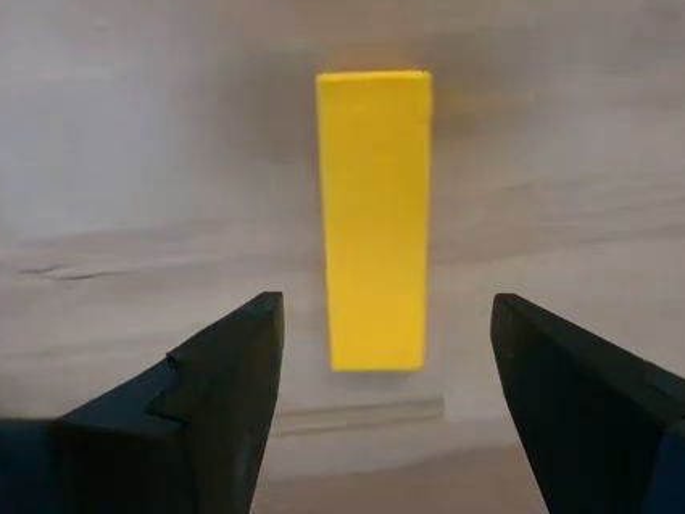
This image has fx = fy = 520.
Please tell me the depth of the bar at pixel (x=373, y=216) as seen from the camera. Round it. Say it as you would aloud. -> fourteen centimetres
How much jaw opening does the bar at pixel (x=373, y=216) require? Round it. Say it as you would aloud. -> three centimetres
